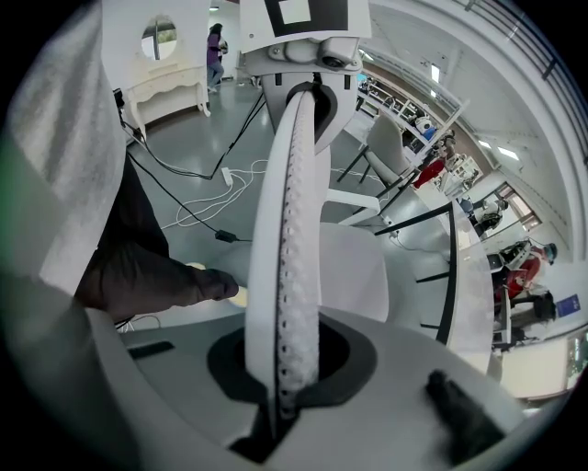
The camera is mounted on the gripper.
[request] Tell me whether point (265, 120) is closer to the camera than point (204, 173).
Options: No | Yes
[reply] No
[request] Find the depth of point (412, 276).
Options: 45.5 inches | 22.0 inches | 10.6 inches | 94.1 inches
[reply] 45.5 inches
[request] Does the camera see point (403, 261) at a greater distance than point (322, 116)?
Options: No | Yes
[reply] Yes
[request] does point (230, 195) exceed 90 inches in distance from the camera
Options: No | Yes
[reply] No
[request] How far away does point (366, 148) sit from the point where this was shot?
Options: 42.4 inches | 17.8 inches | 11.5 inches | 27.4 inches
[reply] 42.4 inches
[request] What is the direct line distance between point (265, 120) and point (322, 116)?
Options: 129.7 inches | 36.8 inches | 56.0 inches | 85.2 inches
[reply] 85.2 inches
